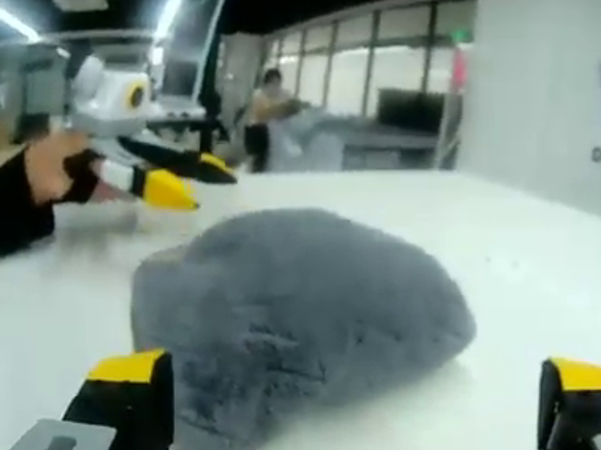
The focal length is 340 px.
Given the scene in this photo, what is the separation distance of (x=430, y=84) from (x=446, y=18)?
2.824 feet

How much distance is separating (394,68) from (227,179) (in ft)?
13.77

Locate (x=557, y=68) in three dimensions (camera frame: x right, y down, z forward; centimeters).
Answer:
(189.4, -117.8, 177.5)

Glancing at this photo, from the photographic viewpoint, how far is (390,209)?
1.793ft

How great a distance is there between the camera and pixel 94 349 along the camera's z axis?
18.9cm

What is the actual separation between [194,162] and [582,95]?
2.64 metres

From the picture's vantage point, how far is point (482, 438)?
0.14m

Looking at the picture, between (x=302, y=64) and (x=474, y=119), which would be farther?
(x=302, y=64)

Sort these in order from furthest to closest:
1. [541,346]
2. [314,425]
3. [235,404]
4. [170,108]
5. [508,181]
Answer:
[508,181] > [170,108] > [541,346] > [314,425] > [235,404]

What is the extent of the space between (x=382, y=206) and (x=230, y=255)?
1.301 ft

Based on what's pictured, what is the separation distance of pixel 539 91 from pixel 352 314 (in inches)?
107.85

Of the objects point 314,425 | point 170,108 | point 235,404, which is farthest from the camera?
point 170,108

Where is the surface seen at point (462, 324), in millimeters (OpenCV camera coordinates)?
(95, 61, 178)

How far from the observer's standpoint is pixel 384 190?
0.66m

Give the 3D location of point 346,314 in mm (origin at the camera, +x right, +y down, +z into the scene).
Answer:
(21, 43, 156)

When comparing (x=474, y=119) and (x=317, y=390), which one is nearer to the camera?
(x=317, y=390)

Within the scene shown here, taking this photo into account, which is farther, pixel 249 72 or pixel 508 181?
pixel 249 72

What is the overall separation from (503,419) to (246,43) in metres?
6.29

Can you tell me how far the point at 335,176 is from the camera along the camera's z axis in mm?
748

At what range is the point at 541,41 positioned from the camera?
1.82 meters

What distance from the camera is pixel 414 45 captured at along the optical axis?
3.54 metres

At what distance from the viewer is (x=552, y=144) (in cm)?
194.9

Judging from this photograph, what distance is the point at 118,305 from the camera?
24.1cm
